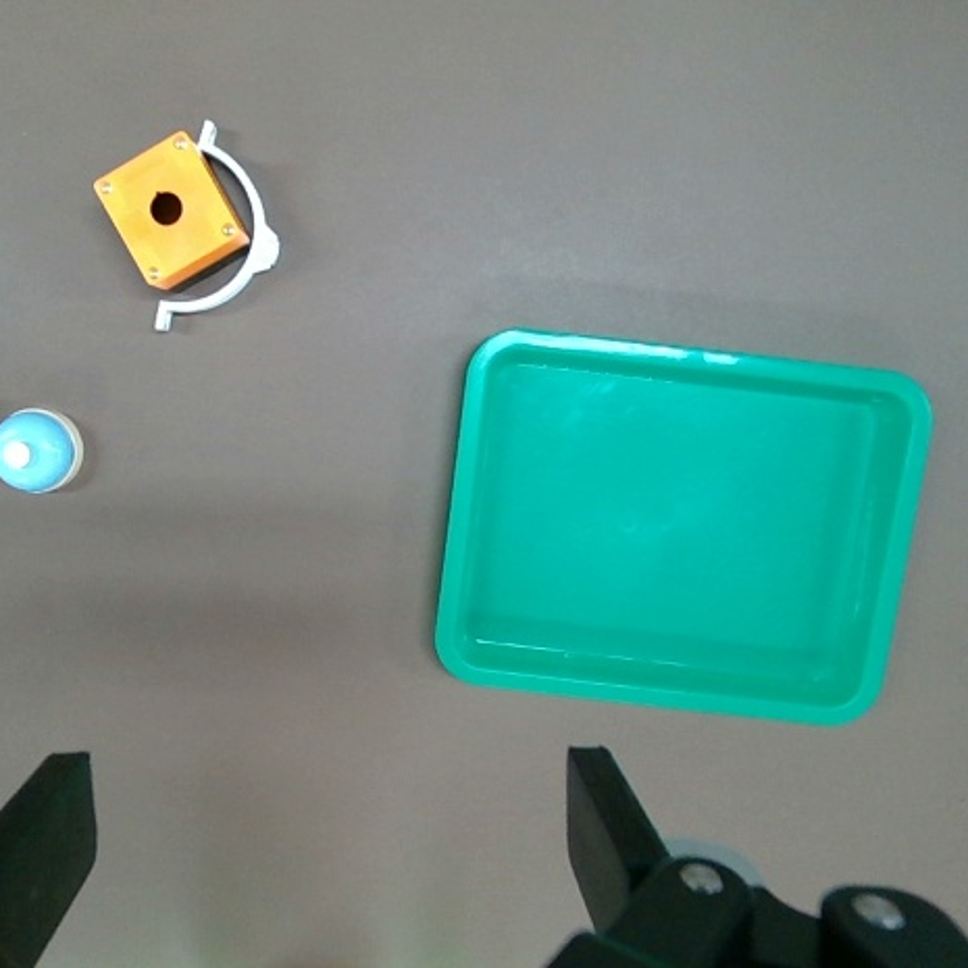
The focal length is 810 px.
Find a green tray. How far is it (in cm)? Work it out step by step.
Pixel: (681, 521)
Opposite edges: (452, 501), (905, 553)
Apparent size = sqrt((905 - 452)^2 + (553 - 501)^2) = 456 px
Real size ≈ 32.8 cm
Depth = focal length * real size / apparent size = 810 * 32.8 / 456 = 58.3 cm
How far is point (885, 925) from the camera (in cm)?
9.2
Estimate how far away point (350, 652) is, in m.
0.63
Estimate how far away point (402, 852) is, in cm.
64.7
